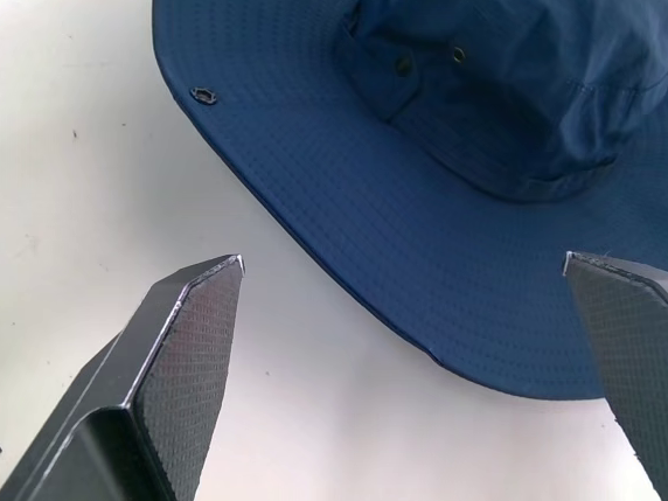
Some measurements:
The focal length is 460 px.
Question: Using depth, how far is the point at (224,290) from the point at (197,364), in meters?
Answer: 0.016 m

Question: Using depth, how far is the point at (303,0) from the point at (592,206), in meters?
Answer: 0.158 m

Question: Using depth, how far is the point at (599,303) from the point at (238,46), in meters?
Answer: 0.152 m

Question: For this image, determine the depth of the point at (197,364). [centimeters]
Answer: 7.7 cm

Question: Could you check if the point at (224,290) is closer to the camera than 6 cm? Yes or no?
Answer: no

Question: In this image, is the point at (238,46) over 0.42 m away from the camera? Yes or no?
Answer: no

